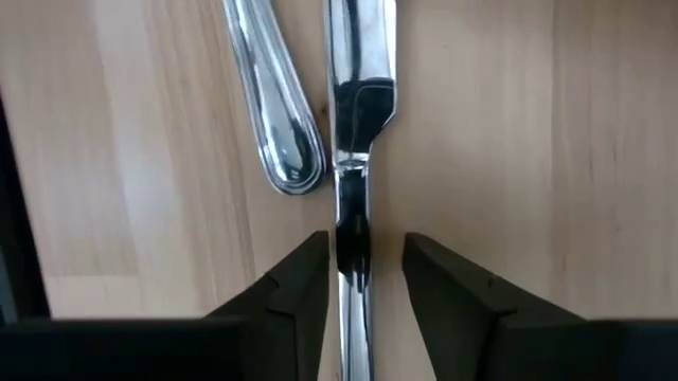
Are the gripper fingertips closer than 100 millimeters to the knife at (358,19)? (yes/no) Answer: Yes
